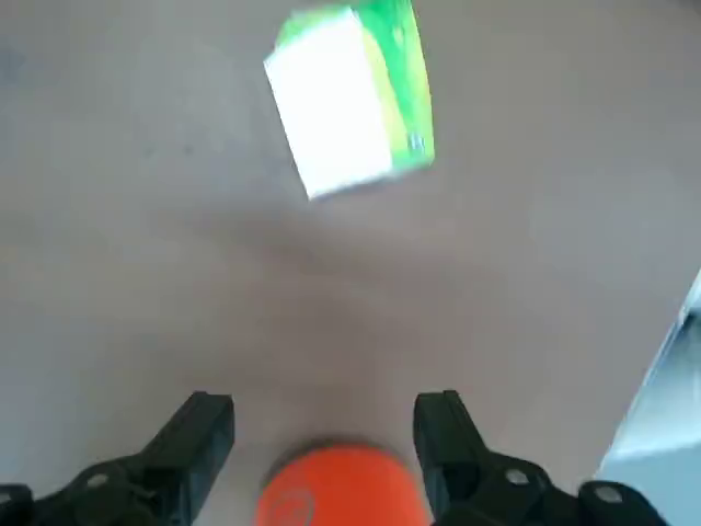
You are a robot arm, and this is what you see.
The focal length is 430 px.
Query: Check: pixel (294, 187) nearer than 30 inches to camera?
Result: Yes.
Query: Using depth, how far is pixel (405, 72) from pixel (479, 343)? Use inches. Digits only.
Result: 11.0
Query: How far is pixel (479, 343) from me, looking through this camera? Use inches. Digits only.
Result: 17.8
Query: What distance separates pixel (290, 212) from pixel (263, 363)? Use inches. Digits only.
Result: 6.1
Query: How far back from the lens is pixel (131, 189)? Use inches. Digits only.
Result: 14.8
Query: How far back from the lens is pixel (26, 315)? Use inches. Digits only.
Result: 15.3
Query: Distance of pixel (263, 363) from the lens? Use inches. Digits only.
Result: 16.8
